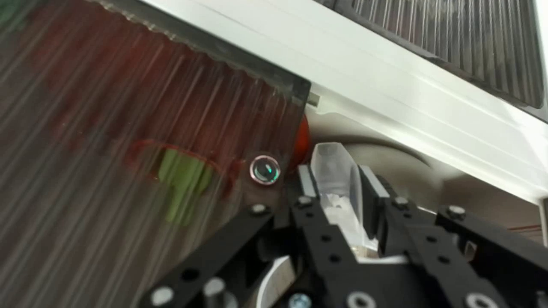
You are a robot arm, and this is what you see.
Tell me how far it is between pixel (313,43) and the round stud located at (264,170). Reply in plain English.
Straight-line distance, pixel (313,43) to the round stud located at (264,170): 82 mm.
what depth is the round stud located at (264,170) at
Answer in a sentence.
The distance between the camera and the round stud located at (264,170) comes out to 155 mm.
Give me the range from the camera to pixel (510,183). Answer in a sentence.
Pixel (510,183) appears at a camera distance of 202 mm.
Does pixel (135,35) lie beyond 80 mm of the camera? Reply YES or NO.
YES
